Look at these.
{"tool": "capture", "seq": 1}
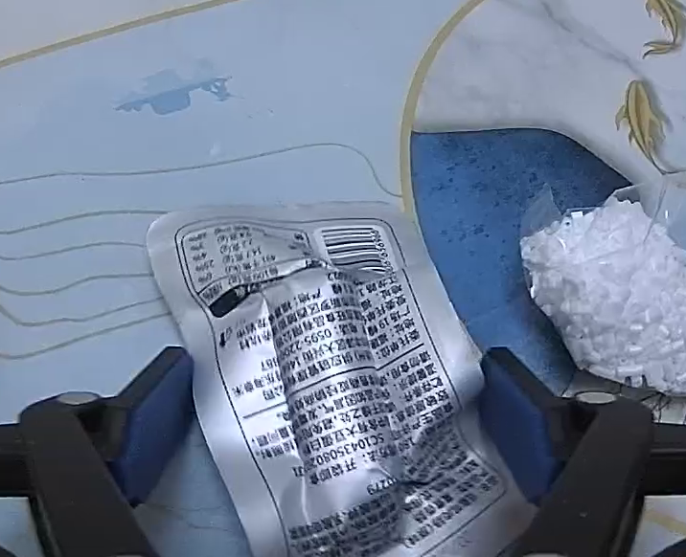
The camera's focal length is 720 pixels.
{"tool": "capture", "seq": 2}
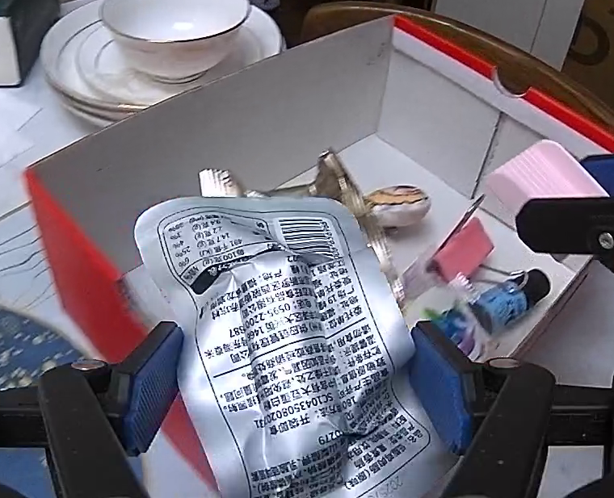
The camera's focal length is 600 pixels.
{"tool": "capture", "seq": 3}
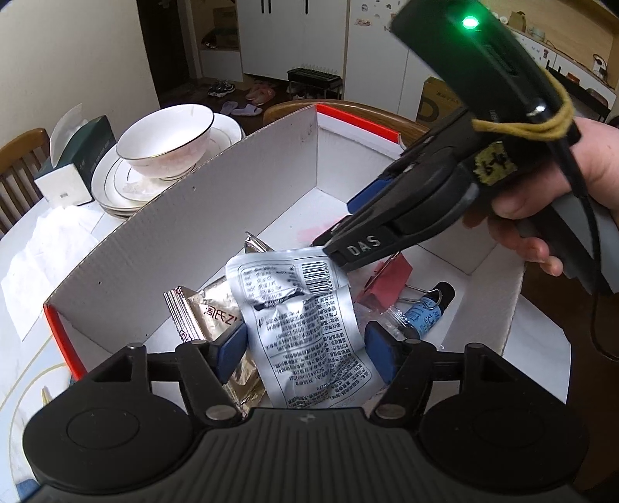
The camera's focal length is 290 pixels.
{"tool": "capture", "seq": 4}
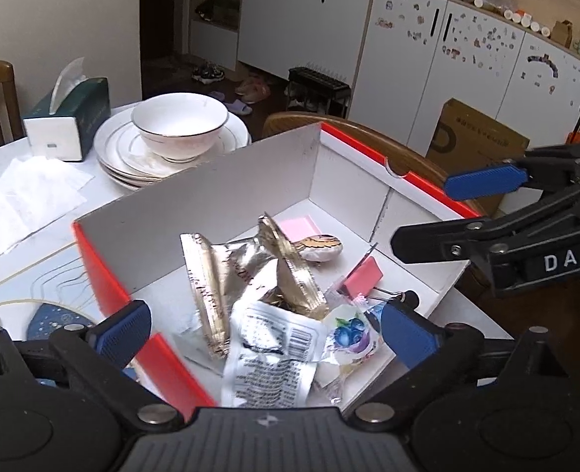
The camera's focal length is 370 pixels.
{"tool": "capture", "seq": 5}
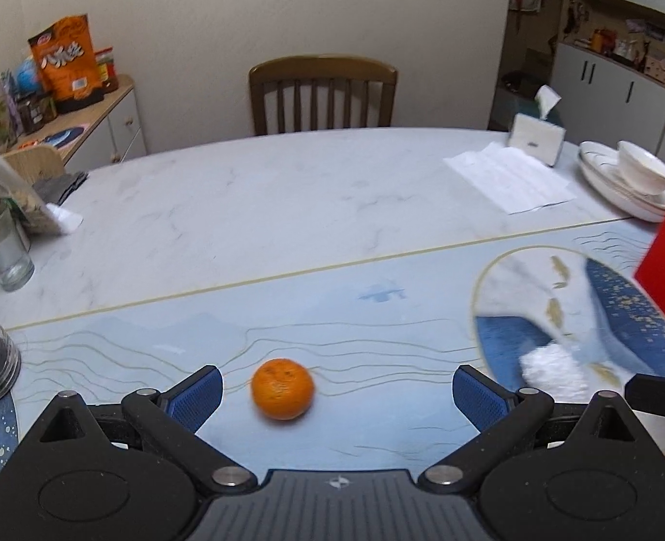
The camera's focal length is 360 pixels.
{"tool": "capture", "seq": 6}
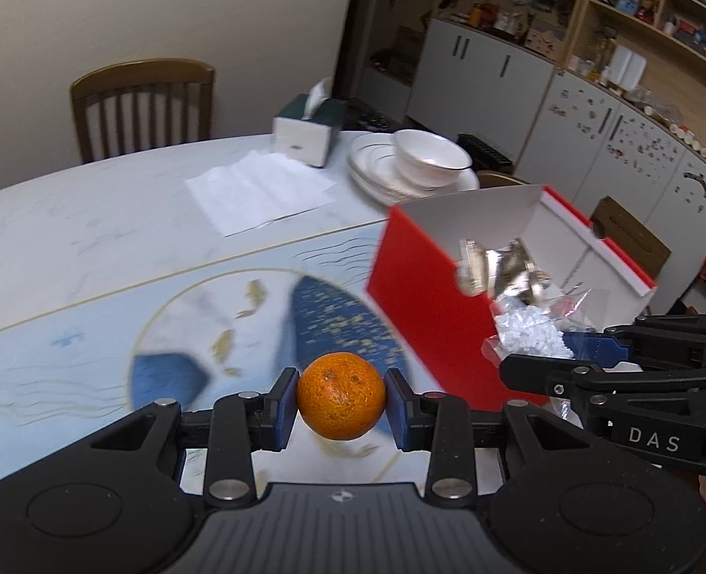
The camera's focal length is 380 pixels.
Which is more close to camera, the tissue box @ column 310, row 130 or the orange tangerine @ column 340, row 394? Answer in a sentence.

It's the orange tangerine.

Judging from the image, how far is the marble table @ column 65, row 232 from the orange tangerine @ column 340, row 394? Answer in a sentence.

The distance is about 436 millimetres.

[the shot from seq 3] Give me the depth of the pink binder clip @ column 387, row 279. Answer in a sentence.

I'd say 226 millimetres.

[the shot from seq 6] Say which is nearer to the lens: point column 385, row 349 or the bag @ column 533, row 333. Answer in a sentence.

The bag @ column 533, row 333 is the nearer one.

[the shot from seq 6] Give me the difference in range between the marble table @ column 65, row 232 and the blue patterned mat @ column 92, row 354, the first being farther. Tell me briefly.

Just about 92 millimetres.

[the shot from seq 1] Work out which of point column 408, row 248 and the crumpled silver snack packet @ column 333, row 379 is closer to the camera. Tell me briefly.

Looks like the crumpled silver snack packet @ column 333, row 379.

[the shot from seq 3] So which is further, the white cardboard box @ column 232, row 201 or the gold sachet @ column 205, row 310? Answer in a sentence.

The white cardboard box is more distant.

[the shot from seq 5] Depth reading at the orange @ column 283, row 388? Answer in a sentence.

It's roughly 192 millimetres from the lens.

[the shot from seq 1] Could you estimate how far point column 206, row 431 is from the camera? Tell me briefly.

150 millimetres from the camera.

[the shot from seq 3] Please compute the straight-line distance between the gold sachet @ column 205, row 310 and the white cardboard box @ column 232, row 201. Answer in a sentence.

My estimate is 108 millimetres.

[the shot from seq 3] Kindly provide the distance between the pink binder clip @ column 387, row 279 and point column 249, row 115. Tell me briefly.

About 2061 millimetres, straight-line.

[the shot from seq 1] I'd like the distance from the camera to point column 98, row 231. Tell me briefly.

About 194 millimetres.

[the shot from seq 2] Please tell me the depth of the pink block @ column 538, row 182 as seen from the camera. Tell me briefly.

Depth: 200 millimetres.

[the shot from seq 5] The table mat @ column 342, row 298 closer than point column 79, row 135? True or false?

True

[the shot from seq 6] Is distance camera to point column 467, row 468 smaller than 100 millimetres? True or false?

True

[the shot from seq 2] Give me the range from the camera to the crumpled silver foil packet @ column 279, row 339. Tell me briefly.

About 143 millimetres from the camera.

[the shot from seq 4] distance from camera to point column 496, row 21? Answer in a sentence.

The camera is 1302 millimetres from point column 496, row 21.

